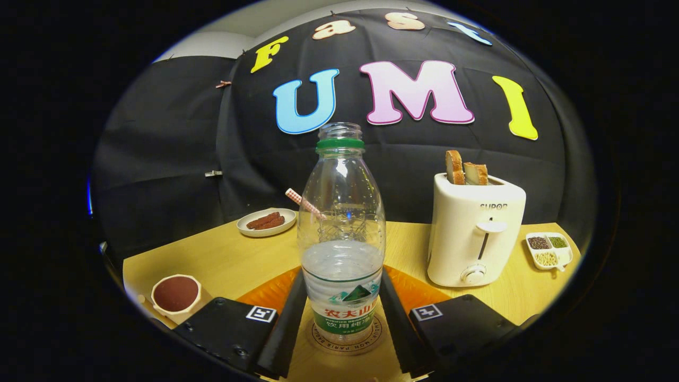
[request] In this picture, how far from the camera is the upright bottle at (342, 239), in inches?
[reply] ~3.8in
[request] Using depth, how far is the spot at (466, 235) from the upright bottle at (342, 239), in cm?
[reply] ~14.0cm
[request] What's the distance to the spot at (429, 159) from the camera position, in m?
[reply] ~0.455m
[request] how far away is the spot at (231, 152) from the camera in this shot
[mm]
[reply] ~842mm
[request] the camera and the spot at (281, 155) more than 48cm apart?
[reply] yes
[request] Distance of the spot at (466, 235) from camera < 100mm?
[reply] no
